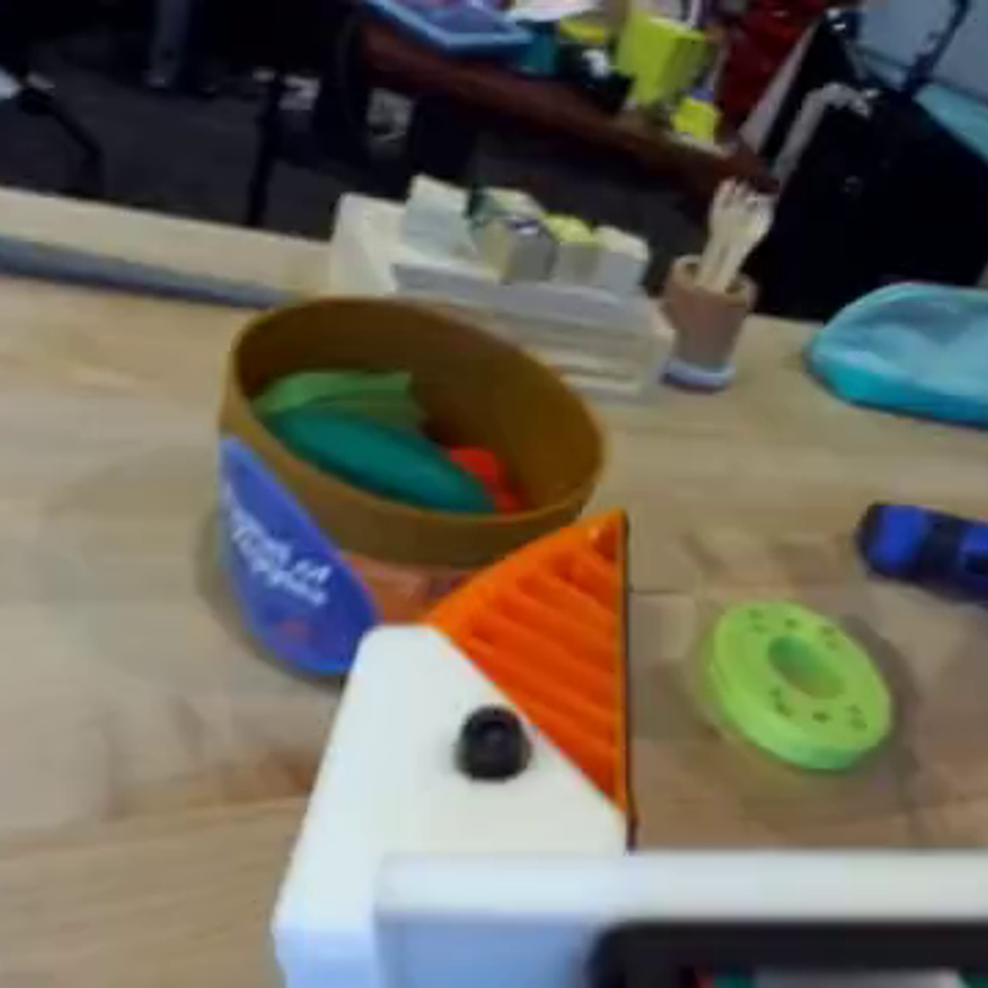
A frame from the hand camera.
1. The bright green disc at 794,681 width?
3.4 in
